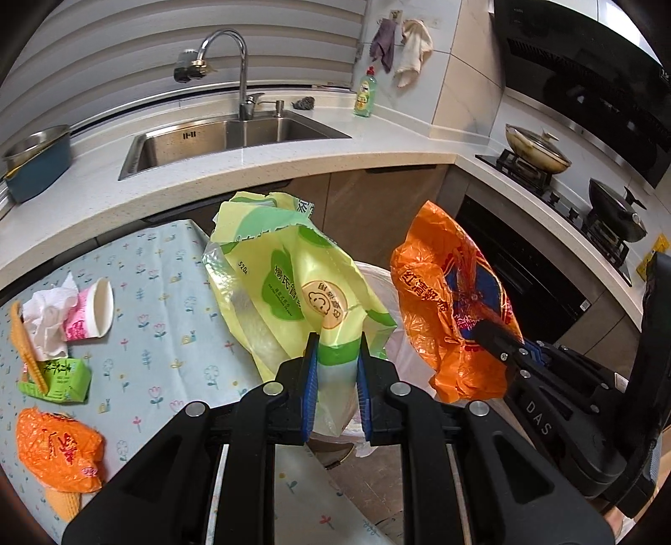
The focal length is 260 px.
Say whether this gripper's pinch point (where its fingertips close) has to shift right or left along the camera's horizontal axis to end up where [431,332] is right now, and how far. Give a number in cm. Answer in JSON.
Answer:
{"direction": "right", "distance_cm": 7.6}

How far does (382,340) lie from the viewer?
0.424 feet

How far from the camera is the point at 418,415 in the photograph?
0.06 meters

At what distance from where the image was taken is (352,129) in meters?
0.70

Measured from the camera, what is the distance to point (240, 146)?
0.78 meters

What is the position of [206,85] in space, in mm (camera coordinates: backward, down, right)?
(-668, -679, -475)

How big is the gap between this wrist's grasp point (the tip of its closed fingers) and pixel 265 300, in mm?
45

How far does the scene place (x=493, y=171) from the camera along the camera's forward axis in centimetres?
70.6

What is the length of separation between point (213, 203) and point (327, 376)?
411 mm

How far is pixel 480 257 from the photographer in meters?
0.16

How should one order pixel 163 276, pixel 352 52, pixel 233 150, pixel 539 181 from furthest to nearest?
1. pixel 352 52
2. pixel 539 181
3. pixel 233 150
4. pixel 163 276

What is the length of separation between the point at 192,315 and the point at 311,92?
3.349 feet

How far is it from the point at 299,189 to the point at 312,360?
1.592 ft

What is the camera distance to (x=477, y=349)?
164 millimetres

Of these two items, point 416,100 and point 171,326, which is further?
point 416,100

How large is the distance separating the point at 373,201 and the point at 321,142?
0.736 feet

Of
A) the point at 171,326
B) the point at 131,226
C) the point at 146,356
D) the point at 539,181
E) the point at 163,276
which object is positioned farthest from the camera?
the point at 539,181

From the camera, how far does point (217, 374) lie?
22.1 cm

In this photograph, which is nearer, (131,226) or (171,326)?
(171,326)

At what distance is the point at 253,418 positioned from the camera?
0.06 meters

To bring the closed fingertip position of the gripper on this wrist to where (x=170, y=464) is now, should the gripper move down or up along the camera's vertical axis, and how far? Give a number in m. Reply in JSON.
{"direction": "down", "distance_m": 0.018}

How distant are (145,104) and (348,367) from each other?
3.395ft

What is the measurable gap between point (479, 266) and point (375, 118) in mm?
986

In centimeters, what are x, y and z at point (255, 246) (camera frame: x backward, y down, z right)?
(-13.7, -1.4, -4.4)

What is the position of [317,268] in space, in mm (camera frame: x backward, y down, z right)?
(-114, -2, -8)

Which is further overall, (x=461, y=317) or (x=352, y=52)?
(x=352, y=52)

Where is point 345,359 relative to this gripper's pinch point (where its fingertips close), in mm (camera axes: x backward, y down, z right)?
(27, 1, 4)
